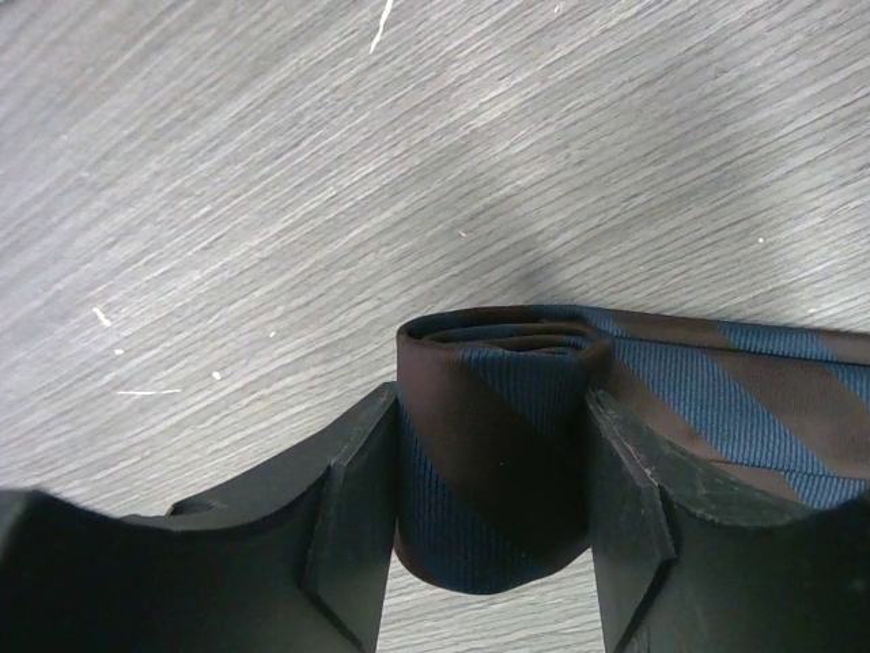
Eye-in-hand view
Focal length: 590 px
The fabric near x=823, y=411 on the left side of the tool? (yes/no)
no
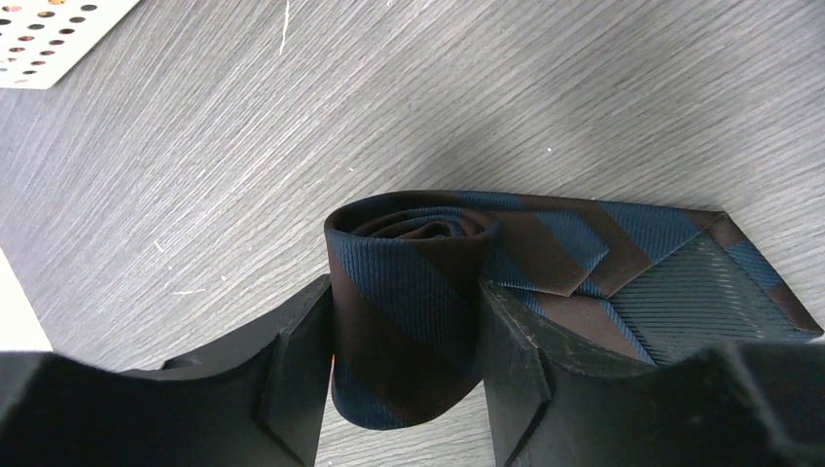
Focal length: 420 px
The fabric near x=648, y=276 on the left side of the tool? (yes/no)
no
